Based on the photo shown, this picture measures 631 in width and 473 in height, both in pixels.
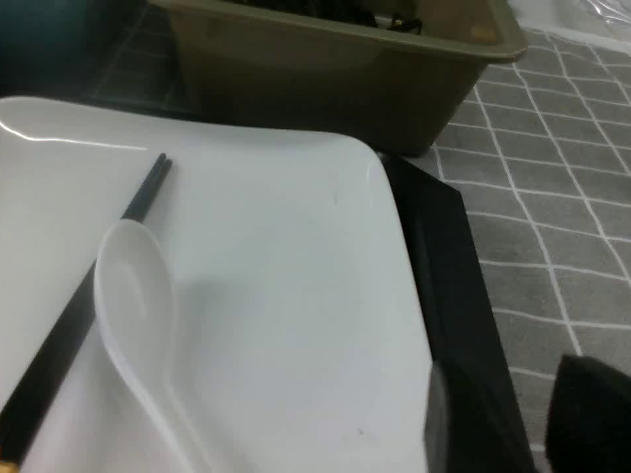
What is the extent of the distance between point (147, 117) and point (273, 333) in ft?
0.537

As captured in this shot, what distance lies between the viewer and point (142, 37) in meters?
0.469

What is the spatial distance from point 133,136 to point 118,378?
16.3 centimetres

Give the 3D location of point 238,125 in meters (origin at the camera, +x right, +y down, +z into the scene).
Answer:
(-0.051, -0.074, 0.397)

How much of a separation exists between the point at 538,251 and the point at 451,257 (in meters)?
0.077

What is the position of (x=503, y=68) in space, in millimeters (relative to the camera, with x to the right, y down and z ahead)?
(163, -146, 529)

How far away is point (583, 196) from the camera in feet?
1.315

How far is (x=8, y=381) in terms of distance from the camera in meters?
0.230

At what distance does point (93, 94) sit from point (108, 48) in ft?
0.197

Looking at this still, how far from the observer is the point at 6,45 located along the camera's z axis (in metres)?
0.358

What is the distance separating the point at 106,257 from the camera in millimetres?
275

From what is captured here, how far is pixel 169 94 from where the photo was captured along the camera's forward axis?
1.359ft

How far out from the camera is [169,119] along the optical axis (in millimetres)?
386

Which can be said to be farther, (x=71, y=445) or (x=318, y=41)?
(x=318, y=41)

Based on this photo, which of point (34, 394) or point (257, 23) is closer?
point (34, 394)

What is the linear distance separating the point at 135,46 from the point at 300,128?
0.161 metres

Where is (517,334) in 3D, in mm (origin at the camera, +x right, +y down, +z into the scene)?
(100, 49, 298)

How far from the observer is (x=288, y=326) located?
272 millimetres

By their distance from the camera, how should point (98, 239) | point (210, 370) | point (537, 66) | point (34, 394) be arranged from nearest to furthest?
point (34, 394), point (210, 370), point (98, 239), point (537, 66)

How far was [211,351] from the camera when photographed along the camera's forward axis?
0.840 feet

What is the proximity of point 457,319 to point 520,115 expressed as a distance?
255 millimetres

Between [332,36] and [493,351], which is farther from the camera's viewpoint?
[332,36]

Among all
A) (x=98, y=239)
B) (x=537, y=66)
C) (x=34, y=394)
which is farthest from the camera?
(x=537, y=66)
